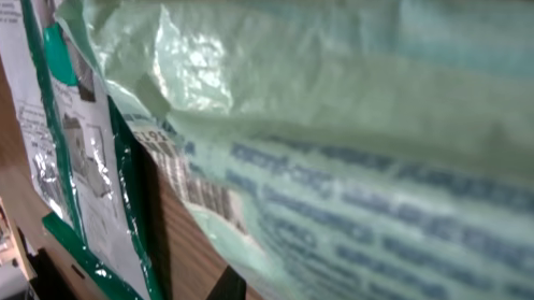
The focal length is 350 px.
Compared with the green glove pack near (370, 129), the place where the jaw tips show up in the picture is lower.
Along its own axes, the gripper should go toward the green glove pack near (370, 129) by 0.8in right and 2.0in up.
